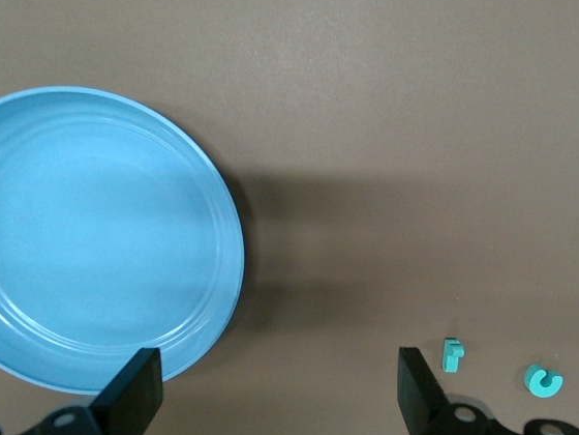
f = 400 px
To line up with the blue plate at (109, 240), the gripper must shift left.
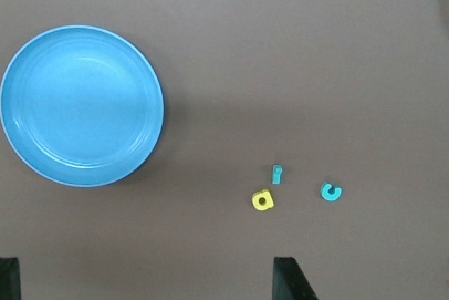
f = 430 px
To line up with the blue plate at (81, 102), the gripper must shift left.
